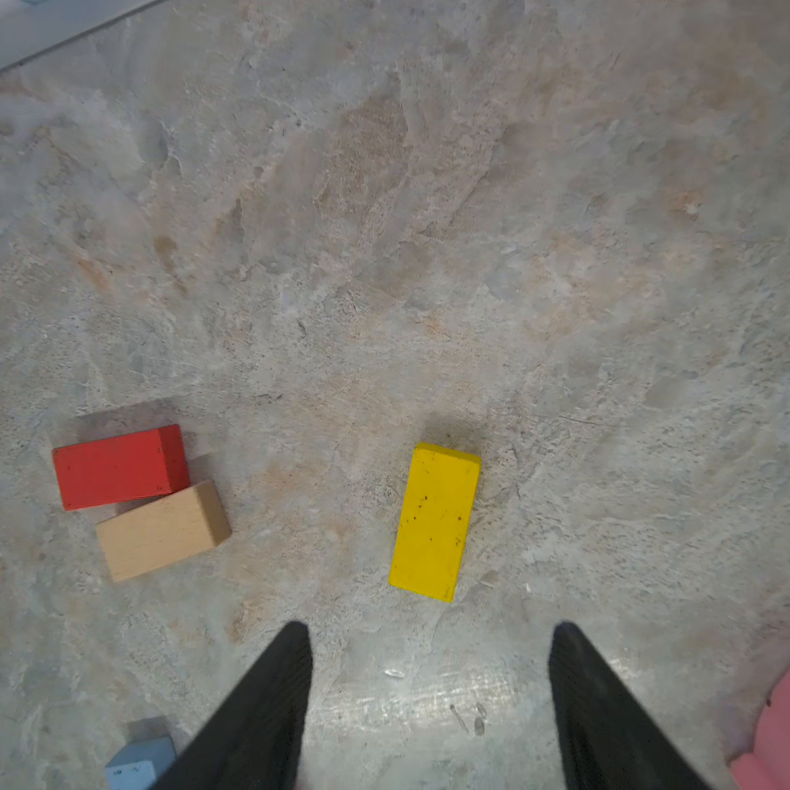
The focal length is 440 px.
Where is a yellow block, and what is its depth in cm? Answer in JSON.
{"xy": [442, 484], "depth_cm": 19.4}
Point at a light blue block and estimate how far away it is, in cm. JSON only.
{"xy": [148, 752], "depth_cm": 22.9}
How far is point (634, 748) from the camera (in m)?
0.061
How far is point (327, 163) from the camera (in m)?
0.208
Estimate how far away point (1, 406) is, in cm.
23.9
